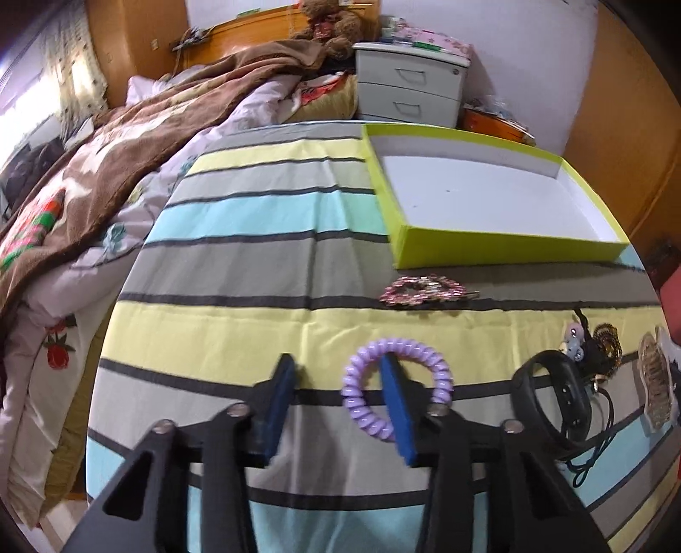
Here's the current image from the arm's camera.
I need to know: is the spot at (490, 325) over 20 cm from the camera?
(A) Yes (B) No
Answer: B
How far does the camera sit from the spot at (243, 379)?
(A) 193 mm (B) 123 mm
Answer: B
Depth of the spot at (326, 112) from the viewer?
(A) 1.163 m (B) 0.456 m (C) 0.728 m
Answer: C
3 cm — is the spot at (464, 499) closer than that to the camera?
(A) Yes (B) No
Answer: B
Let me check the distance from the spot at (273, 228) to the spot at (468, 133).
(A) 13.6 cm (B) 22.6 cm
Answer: B
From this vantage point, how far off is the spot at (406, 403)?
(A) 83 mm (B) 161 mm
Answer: A
